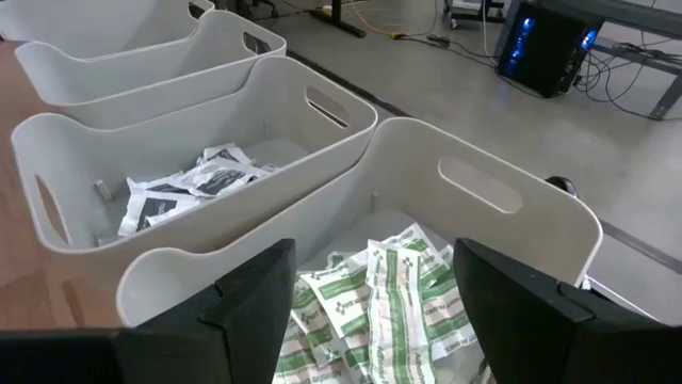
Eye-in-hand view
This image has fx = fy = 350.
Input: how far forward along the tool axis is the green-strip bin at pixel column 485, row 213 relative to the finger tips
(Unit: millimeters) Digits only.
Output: 109
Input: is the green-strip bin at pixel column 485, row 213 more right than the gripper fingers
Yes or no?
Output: yes
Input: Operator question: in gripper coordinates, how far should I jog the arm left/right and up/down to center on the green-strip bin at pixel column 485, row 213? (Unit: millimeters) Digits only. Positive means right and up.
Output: [78, -36]
